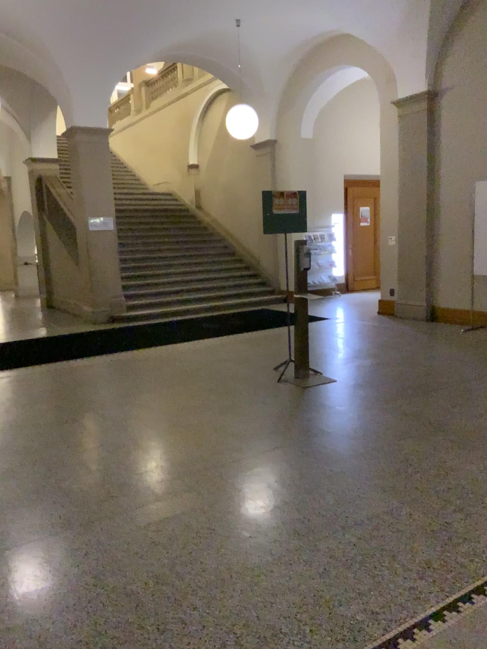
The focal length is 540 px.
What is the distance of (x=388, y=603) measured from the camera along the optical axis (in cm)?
203

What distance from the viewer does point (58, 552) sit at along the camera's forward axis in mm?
2457

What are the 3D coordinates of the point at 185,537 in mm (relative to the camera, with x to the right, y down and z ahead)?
(-266, 1025, 2527)

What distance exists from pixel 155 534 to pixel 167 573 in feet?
1.03

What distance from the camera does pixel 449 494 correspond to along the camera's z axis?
2828 mm

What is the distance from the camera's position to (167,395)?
488 cm

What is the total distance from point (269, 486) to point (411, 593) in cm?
107

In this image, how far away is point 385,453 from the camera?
3.38 meters

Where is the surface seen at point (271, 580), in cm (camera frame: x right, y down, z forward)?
(12, 106, 219)

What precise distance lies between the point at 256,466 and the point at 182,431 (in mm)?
850

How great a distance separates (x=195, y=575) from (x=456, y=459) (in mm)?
1791

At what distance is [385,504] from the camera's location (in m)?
2.76

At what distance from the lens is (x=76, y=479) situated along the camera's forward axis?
10.6 ft

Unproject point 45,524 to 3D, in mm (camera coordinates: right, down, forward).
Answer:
(-982, 1036, 2711)

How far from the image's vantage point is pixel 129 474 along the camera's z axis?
326 centimetres

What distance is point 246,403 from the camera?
4547 mm
